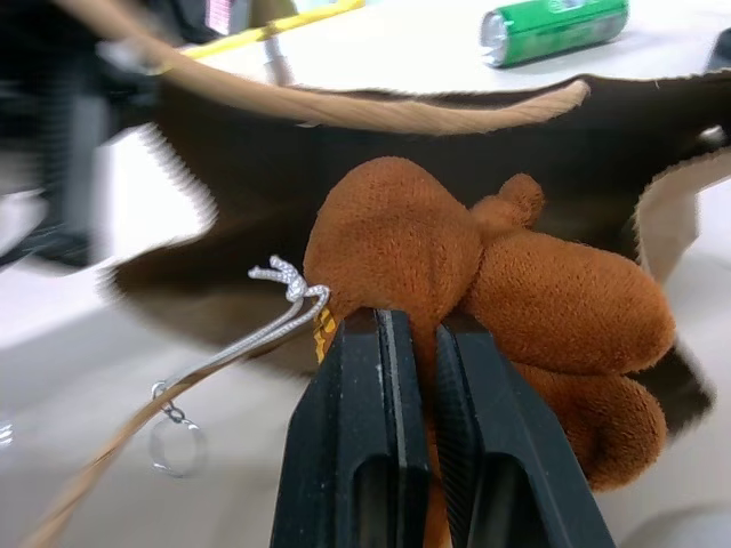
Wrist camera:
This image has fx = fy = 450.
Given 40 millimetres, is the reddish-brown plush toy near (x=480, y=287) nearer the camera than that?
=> No
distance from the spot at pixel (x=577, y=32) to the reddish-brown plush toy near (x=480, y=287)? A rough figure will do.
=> About 477 millimetres
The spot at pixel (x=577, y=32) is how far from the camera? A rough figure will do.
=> About 456 millimetres
